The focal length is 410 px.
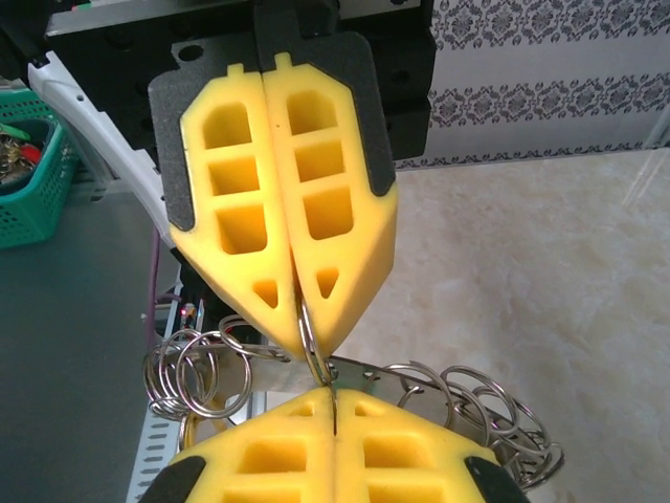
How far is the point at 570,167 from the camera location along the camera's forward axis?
0.689 m

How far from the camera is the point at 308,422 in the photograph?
74mm

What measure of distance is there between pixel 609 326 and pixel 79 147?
2.648ft

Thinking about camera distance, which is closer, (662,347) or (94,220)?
(662,347)

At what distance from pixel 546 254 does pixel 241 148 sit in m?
0.567

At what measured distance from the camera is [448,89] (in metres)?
0.673

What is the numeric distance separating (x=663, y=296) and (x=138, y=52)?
620 mm

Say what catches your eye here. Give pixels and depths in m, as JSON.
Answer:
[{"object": "green basket", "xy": [26, 178], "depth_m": 0.583}]

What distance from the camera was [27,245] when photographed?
24.25 inches

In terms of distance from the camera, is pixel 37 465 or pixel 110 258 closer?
pixel 37 465

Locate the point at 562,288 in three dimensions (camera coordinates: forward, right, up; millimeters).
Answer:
(523, 291, -42)

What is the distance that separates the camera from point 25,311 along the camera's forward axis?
0.535 m

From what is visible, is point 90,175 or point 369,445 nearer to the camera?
point 369,445

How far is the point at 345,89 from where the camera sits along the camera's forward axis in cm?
9.2

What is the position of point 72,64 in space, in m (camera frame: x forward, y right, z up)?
(0.104, -0.067, 0.049)

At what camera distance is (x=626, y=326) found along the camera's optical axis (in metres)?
0.483

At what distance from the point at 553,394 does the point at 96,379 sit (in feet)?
1.657

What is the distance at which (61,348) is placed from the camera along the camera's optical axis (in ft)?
1.625
